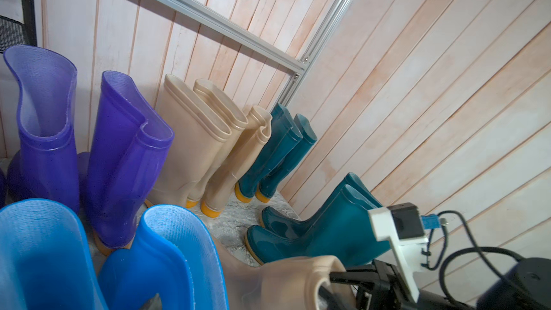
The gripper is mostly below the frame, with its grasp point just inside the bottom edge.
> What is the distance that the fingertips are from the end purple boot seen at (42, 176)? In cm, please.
24.7 cm
